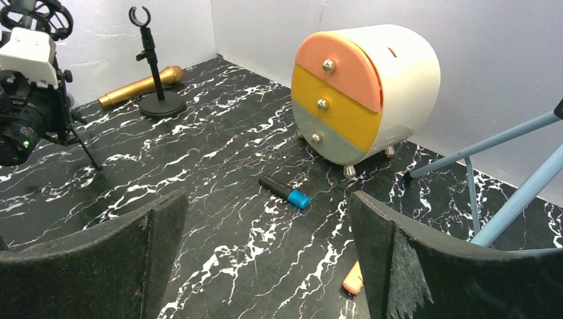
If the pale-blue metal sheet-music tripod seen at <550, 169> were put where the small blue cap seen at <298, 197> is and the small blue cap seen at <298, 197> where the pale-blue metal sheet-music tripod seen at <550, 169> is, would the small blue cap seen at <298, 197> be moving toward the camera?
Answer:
yes
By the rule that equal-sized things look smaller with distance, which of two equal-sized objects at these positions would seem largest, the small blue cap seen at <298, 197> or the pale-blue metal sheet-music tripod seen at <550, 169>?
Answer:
the pale-blue metal sheet-music tripod
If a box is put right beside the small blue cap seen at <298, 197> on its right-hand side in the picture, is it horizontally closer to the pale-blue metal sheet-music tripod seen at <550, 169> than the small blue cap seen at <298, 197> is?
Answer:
yes
